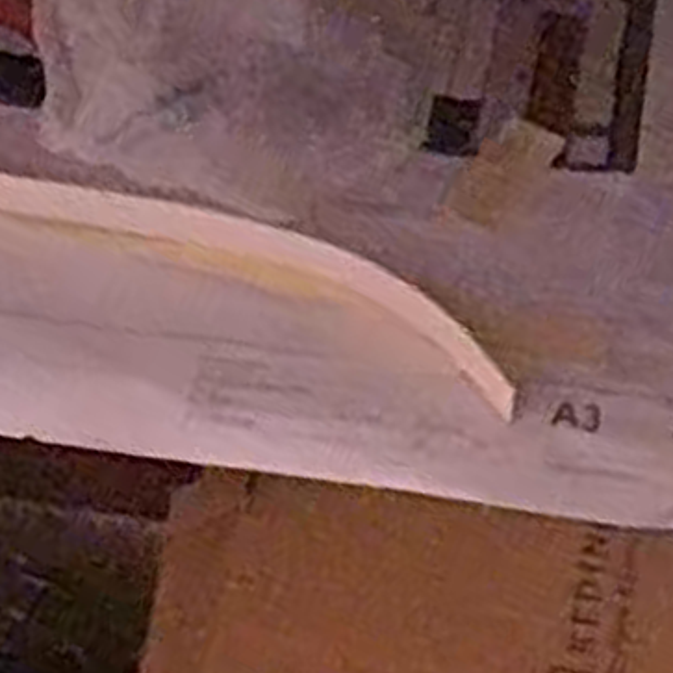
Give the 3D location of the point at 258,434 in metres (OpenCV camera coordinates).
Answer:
(-0.025, 0.031, 0.467)

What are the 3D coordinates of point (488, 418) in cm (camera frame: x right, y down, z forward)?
(4.7, 2.5, 45.0)

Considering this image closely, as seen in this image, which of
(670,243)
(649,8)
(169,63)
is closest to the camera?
(169,63)

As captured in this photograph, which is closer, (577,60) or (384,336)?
(384,336)

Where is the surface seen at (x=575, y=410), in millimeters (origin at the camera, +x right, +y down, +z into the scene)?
(74, 23, 450)

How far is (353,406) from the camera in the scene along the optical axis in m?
0.463

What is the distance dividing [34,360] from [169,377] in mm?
45

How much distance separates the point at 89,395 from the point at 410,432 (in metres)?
0.106

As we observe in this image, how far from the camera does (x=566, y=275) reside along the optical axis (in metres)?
0.478

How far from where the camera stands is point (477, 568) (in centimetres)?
109.9

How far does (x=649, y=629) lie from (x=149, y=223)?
0.664m

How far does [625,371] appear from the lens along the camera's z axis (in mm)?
457

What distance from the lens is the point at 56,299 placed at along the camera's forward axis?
0.482m

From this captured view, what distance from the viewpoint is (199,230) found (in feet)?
1.571

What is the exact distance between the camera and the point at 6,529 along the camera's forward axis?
1486 mm

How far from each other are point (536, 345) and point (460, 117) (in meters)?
0.103

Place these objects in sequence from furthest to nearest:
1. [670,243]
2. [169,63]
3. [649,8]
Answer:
1. [649,8]
2. [670,243]
3. [169,63]

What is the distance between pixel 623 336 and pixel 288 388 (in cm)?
10.8

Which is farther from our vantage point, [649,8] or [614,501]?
[649,8]

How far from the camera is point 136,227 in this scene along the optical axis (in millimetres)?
482

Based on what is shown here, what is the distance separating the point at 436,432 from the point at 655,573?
2.068ft

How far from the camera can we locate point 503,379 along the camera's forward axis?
0.451 m
